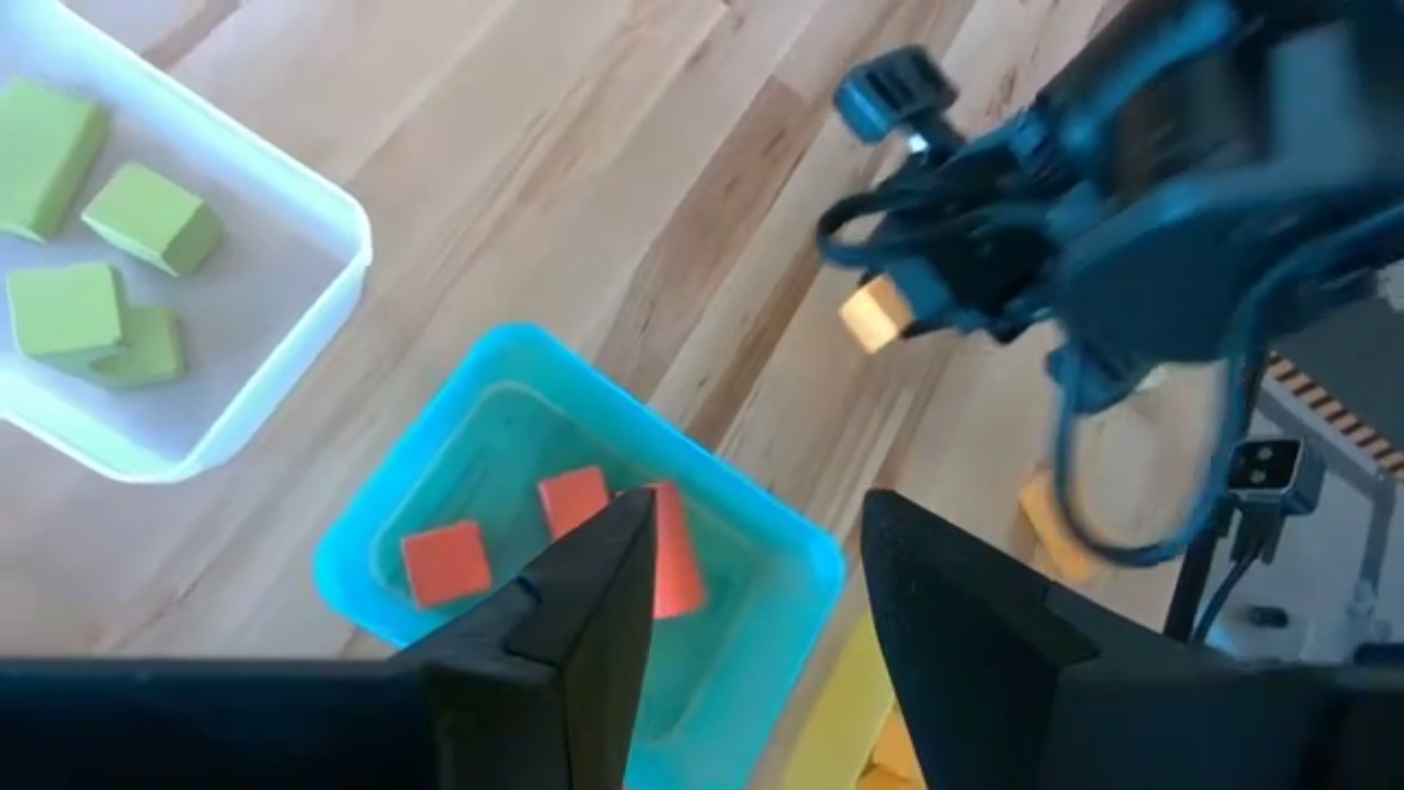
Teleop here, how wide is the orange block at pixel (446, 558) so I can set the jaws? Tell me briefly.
I'd estimate 3.0 centimeters.
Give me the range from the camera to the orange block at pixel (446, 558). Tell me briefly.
29.5 centimeters or so.
